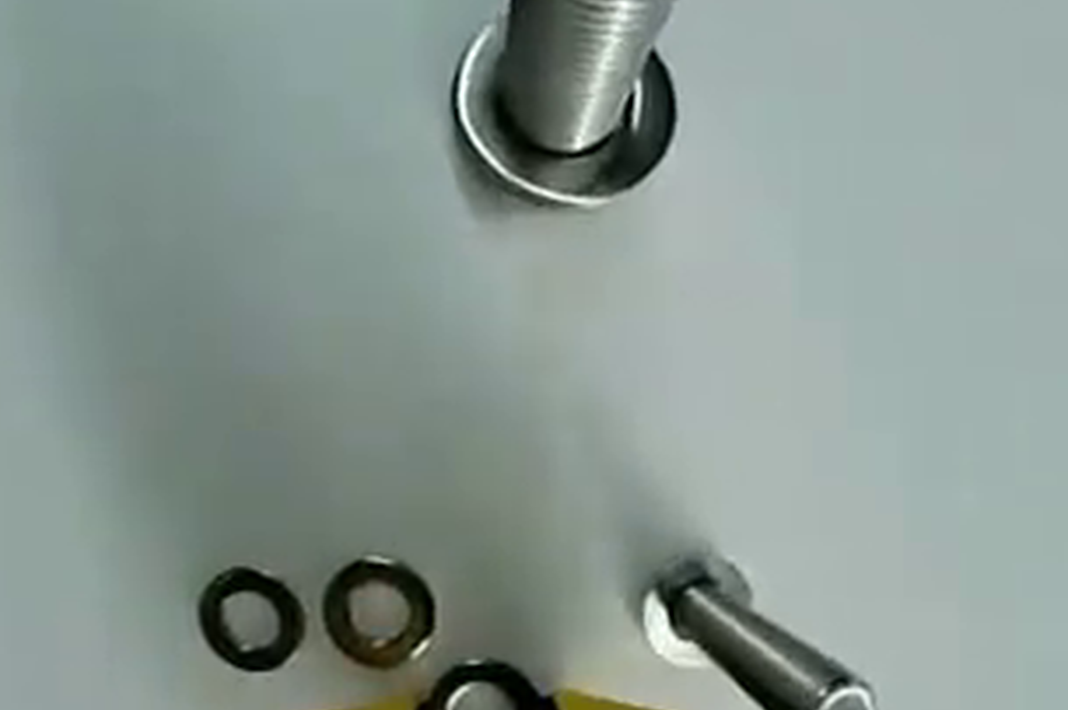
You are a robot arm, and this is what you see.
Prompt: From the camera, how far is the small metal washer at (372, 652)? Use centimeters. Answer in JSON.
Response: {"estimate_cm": 12.3}

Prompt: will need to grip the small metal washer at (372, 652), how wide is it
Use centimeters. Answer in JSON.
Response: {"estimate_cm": 1.9}

